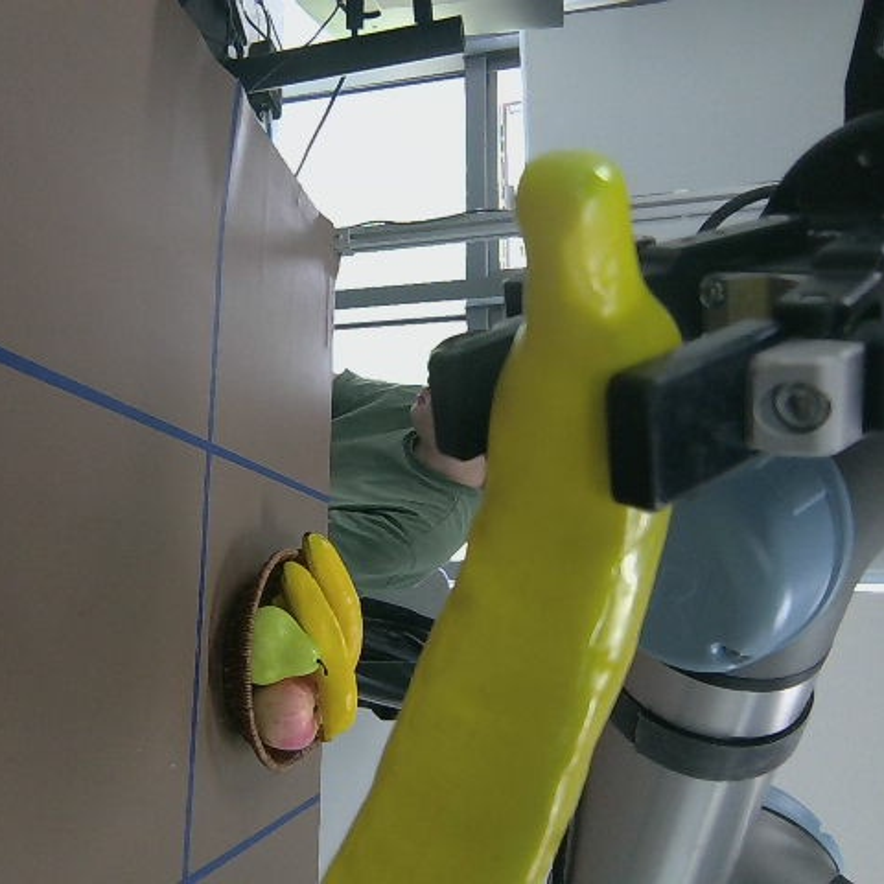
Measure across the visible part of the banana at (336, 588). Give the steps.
Real size ≈ 13.5 cm
Endpoints: (312, 532), (361, 645)
Size in pixels = √((361 - 312)² + (645 - 532)²) = 123 px
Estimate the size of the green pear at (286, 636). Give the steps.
Real size ≈ 6.3 cm
Endpoints: (286, 612), (286, 676)
Size in pixels = 676 - 612 = 64 px
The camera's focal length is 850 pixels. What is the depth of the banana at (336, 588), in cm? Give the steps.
Depth = focal length · real size / size in pixels = 850 · 13.5 / 123 = 93.3 cm
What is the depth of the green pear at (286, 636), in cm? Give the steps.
Depth = focal length · real size / size in pixels = 850 · 6.3 / 64 = 83.7 cm
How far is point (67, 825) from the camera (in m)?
0.594
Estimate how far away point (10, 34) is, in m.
0.558
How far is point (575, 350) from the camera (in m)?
0.128
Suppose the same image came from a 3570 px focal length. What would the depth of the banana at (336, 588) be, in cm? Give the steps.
Depth = focal length · real size / size in pixels = 3570 · 13.5 / 123 = 391.8 cm
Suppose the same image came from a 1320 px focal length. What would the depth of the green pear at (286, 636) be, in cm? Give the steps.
Depth = focal length · real size / size in pixels = 1320 · 6.3 / 64 = 129.9 cm
